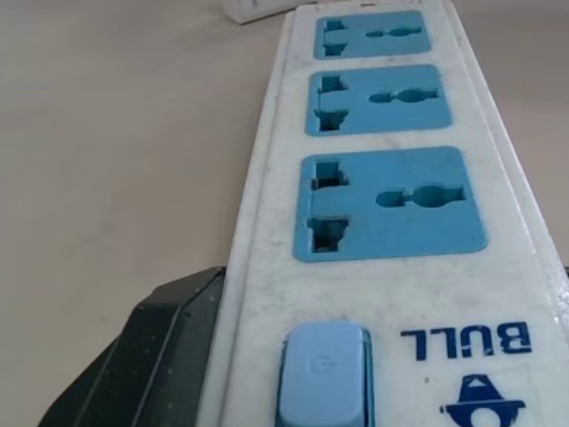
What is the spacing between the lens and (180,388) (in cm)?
7.1

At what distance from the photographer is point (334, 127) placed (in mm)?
138

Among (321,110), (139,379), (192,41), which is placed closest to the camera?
(139,379)

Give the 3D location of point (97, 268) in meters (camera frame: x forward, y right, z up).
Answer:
(0.154, -0.049, -0.014)

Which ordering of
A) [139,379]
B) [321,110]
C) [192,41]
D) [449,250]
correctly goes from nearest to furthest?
[139,379]
[449,250]
[321,110]
[192,41]

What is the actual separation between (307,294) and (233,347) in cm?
1.4

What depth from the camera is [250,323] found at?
0.084 metres

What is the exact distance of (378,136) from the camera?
0.407ft

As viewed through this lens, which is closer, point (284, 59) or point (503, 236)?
point (503, 236)

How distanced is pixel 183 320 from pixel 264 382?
0.014m

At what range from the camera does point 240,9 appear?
10.44 inches

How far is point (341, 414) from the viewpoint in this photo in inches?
2.63

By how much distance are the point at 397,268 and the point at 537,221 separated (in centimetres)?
2.8

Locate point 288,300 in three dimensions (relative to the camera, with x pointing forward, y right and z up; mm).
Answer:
(87, 1, -13)

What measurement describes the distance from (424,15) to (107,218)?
115 millimetres

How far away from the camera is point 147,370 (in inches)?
2.69

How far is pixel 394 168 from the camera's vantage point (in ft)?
0.371

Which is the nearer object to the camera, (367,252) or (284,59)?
(367,252)

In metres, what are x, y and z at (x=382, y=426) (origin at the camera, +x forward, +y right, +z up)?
(0.068, 0.012, -0.026)

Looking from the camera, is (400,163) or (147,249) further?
(147,249)

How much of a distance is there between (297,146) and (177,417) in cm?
7.1

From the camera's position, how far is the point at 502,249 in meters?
0.090

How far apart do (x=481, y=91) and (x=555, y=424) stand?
0.092 metres
